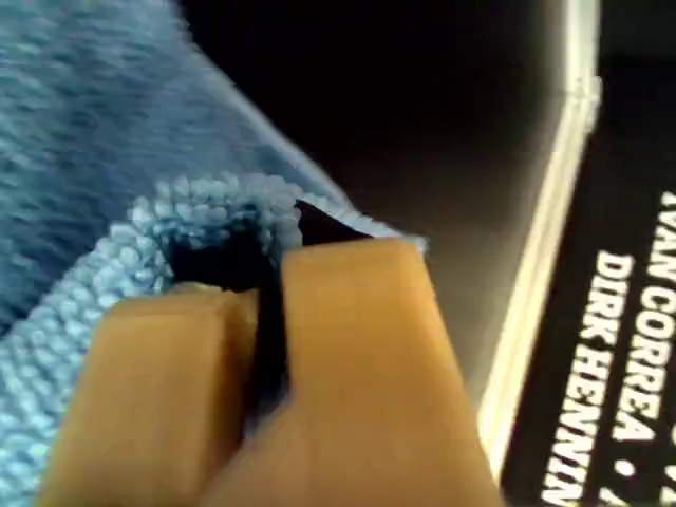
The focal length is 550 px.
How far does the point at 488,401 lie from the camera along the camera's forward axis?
0.495 m

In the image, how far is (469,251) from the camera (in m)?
0.490

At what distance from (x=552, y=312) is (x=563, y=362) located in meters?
0.055

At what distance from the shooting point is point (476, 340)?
49.9 centimetres

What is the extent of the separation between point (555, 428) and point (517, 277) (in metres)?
0.160

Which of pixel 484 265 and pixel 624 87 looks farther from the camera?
pixel 624 87

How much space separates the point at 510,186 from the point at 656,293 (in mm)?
215

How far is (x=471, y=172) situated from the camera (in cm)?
49.3

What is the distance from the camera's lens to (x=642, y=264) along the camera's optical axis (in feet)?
1.954

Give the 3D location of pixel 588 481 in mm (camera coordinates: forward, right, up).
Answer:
(520, 236, -202)

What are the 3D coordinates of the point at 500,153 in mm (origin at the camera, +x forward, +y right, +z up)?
(512, 146, 113)

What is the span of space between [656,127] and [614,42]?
13.4 centimetres

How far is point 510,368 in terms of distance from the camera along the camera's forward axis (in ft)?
1.700

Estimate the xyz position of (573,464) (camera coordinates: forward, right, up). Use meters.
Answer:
(0.528, 0.224, -0.189)

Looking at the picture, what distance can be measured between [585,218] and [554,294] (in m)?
0.105

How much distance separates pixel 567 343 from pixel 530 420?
0.092 meters

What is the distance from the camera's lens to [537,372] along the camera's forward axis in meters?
0.562

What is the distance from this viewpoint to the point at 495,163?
0.509 meters

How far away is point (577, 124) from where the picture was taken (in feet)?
2.009
